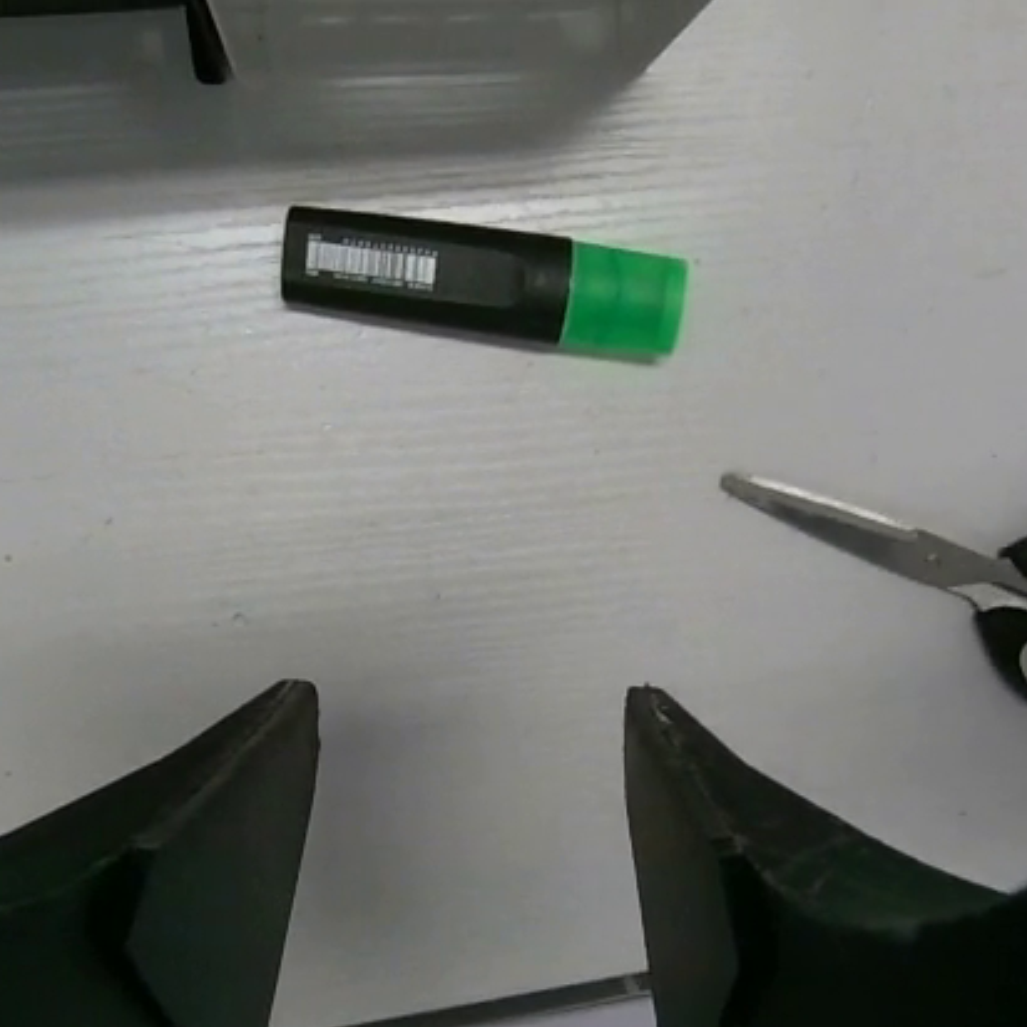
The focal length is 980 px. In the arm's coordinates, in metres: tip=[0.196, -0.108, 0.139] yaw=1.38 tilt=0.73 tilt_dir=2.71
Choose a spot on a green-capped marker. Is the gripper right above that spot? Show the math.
Green-capped marker: pixel (496, 282)
Where the gripper would land: (390, 574)
Error right in the picture ≈ 0.027 m
Error up in the picture ≈ 0.077 m
Picture right, in the arm's axes = (cos(yaw), sin(yaw)) = (cos(1.38), sin(1.38)) = (0.190, 0.982)
Picture up, in the arm's axes = (-sin(yaw), cos(yaw)) = (-0.982, 0.190)
Move = error right × picture right + error up × picture up = 0.027 × (0.190, 0.982) + 0.077 × (-0.982, 0.190) = (-0.070, 0.041) m
New position = tip + move = (0.196, -0.108) + (-0.070, 0.041) = (0.126, -0.067) m
Distance to move = √((-0.070)² + 0.041²) = 0.081 m
Lined up (within 0.02 m)? 0.081 ≥ 0.02, so no
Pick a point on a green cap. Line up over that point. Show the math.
Green cap: pixel (627, 294)
Where the gripper would land: (390, 574)
Error right in the picture ≈ 0.061 m
Error up in the picture ≈ 0.075 m
Picture right, in the arm's axes = (cos(yaw), sin(yaw)) = (cos(1.38), sin(1.38)) = (0.190, 0.982)
Picture up, in the arm's axes = (-sin(yaw), cos(yaw)) = (-0.982, 0.190)
Move = error right × picture right + error up × picture up = 0.061 × (0.190, 0.982) + 0.075 × (-0.982, 0.190) = (-0.062, 0.074) m
New position = tip + move = (0.196, -0.108) + (-0.062, 0.074) = (0.134, -0.034) m
Distance to move = √((-0.062)² + 0.074²) = 0.097 m
Lined up before the move (within 0.02 m)? 0.097 ≥ 0.02, so no
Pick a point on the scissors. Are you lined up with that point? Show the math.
Scissors: pixel (1025, 593)
Where the gripper would land: (390, 574)
Error right in the picture ≈ 0.197 m
Error up in the picture ≈ -0.011 m
Picture right, in the arm's axes = (cos(yaw), sin(yaw)) = (cos(1.38), sin(1.38)) = (0.190, 0.982)
Picture up, in the arm's axes = (-sin(yaw), cos(yaw)) = (-0.982, 0.190)
Move = error right × picture right + error up × picture up = 0.197 × (0.190, 0.982) + (-0.011) × (-0.982, 0.190) = (0.048, 0.191) m
New position = tip + move = (0.196, -0.108) + (0.048, 0.191) = (0.244, 0.083) m
Distance to move = √(0.048² + 0.191²) = 0.197 m
Lined up (within 0.02 m)? 0.197 ≥ 0.02, so no
